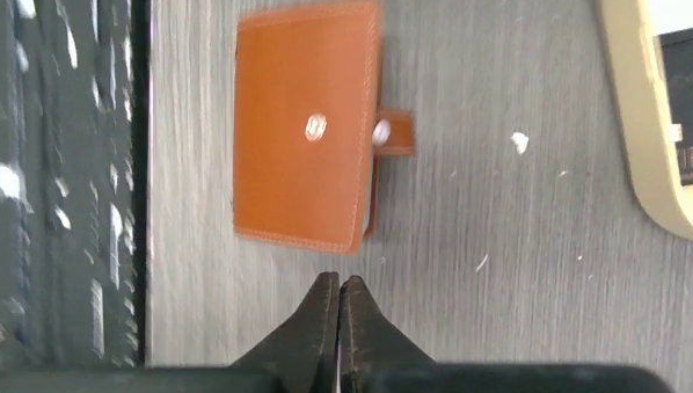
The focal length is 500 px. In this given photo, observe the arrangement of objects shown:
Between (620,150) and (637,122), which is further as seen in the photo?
(620,150)

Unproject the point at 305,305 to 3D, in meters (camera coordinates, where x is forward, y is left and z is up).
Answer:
(0.115, 0.009, -0.025)

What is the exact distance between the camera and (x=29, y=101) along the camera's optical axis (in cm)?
26.3

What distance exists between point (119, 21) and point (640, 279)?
0.30 m

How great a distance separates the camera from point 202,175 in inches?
10.36

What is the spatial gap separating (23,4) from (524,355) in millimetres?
318

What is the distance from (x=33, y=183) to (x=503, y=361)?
267 mm

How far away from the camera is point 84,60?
0.26m

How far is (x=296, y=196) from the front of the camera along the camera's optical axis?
0.22m

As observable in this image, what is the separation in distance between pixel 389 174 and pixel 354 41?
7.7cm

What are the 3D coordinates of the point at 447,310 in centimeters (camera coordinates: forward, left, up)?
(26.2, -5.4, -6.0)

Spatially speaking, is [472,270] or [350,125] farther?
[472,270]

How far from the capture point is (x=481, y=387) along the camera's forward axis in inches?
1.29

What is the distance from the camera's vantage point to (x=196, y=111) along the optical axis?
262mm

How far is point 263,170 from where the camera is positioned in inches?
9.16

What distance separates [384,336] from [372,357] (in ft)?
0.03

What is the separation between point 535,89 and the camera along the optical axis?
257mm

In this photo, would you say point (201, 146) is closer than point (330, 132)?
No

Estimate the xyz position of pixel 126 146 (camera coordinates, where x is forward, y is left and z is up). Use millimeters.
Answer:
(264, 115, 26)

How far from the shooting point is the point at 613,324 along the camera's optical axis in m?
0.26

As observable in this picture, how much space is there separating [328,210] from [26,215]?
6.74 inches

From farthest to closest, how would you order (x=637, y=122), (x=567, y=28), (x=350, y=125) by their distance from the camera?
(x=567, y=28) > (x=637, y=122) > (x=350, y=125)

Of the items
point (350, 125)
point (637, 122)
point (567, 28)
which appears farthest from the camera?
point (567, 28)
